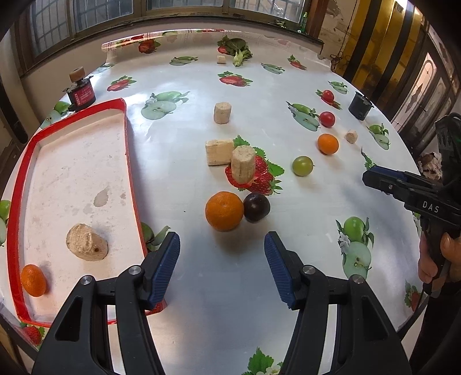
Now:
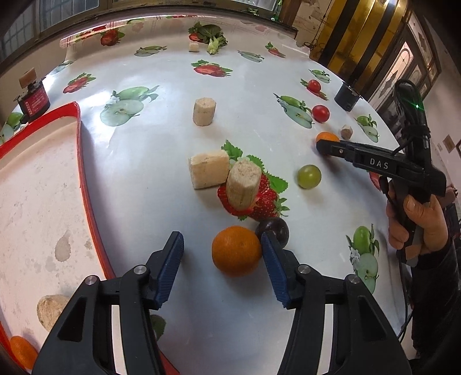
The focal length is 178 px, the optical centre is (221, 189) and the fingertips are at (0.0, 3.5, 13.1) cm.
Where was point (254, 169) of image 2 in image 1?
[250, 151]
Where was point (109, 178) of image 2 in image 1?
[146, 155]
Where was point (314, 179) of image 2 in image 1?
[306, 167]
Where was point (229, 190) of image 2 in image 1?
[232, 166]
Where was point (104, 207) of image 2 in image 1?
[140, 173]
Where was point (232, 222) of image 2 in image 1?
[230, 190]
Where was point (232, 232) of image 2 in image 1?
[221, 195]
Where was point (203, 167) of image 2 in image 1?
[214, 148]
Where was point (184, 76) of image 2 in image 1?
[211, 85]
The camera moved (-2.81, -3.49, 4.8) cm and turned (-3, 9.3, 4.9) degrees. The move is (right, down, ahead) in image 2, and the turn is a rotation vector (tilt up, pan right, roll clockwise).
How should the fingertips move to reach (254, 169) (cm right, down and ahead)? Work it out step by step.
Match in image 1: (250, 151)
Lens distortion: small
Without the rotation = (250, 151) rotated by (3, -9.3, -4.9) degrees = (217, 141)
Shift in x = 217 - 254 = -37 px
Pixels from centre = 217 - 221 = -4 px
Depth = (focal length * move right - pixels from centre * move ahead) / shift = (178 * (-2.81) - (-4) * 4.8) / (-37) = (-500.18 - (-19.2)) / (-37) = -480.98 / (-37) = 13.0 cm
Right of the camera = (x - centre x) * depth / focal length = (254 - 221) * 13.0 / 178 = 2.4 cm
Down from the camera = (y - centre y) * depth / focal length = (169 - 189) * 13.0 / 178 = -1.5 cm
Offset = (right, down, depth) - fingertips = (2.4, -1.5, 13.0) - (0.0, 3.5, 13.1) = (2.4, -5.0, -0.1) cm
Between the fingers? no
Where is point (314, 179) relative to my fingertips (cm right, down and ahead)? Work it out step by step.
Match in image 1: (306, 167)
Lens distortion: large, but it mostly cancels out here
Without the rotation = (306, 167) rotated by (3, -9.3, -4.9) degrees = (271, 153)
Shift in x = 271 - 314 = -43 px
Pixels from centre = 271 - 221 = 50 px
Depth = (focal length * move right - pixels from centre * move ahead) / shift = (178 * (-2.81) - 50 * 4.8) / (-43) = (-500.18 - 240) / (-43) = -740.18 / (-43) = 17.2 cm
Right of the camera ≈ 10.0 cm
Down from the camera ≈ -1.1 cm
Offset = (right, down, depth) - fingertips = (10.0, -1.1, 17.2) - (0.0, 3.5, 13.1) = (10.0, -4.6, 4.1) cm
Between the fingers? no
